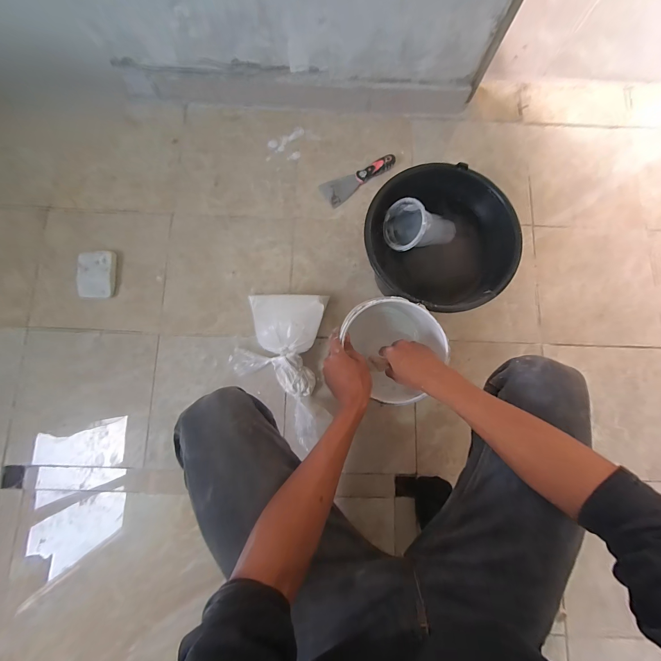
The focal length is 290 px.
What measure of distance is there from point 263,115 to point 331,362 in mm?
664

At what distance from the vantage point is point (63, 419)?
634 mm

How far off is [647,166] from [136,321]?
130.5 cm

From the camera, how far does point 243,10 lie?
57.0cm

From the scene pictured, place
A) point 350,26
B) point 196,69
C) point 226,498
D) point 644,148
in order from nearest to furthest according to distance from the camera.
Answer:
point 226,498 < point 350,26 < point 196,69 < point 644,148

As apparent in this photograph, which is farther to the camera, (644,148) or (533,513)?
(644,148)

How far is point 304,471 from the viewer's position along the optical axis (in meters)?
0.375

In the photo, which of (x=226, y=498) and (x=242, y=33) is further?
(x=242, y=33)

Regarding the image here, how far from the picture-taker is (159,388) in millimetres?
652

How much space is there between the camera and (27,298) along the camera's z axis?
64.9 cm

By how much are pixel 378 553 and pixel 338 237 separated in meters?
0.631

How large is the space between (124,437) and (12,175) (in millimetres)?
664

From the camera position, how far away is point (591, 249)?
0.714 meters

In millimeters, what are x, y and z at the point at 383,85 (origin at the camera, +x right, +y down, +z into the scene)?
(127, -590, 708)

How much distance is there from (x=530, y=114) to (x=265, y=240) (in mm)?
770

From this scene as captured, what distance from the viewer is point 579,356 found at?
2.206 ft

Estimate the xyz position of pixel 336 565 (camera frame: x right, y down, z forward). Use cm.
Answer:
(0.8, 30.7, 38.3)

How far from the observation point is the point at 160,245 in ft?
2.274

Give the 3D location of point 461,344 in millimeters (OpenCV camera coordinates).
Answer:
(309, 33, 692)

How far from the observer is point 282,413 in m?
0.653

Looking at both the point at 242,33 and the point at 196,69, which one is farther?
the point at 196,69

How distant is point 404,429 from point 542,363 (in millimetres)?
328

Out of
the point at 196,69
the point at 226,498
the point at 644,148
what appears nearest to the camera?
the point at 226,498
